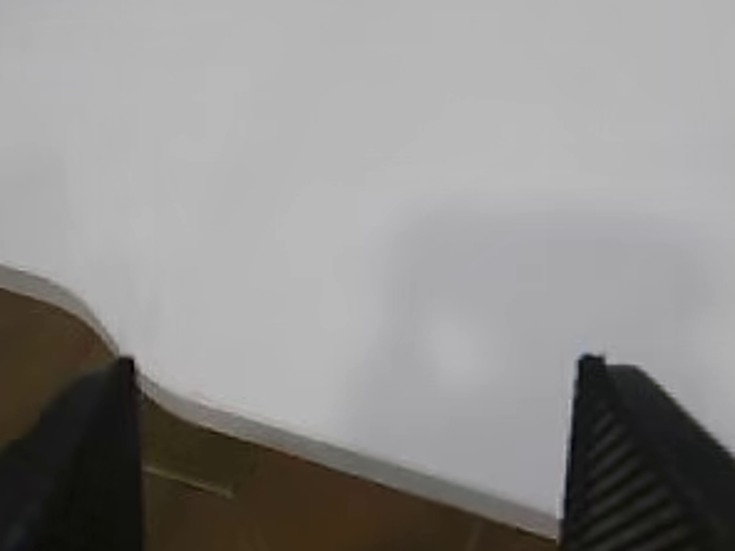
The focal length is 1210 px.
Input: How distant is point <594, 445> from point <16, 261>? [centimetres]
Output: About 30.7 cm.
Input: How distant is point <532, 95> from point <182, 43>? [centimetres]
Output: About 12.8 cm.
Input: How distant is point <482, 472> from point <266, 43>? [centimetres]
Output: About 17.9 cm.
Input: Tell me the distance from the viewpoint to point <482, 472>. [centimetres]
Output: About 35.1 cm.
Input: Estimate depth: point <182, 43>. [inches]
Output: About 17.2 in.
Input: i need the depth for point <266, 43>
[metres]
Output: About 0.438 m.
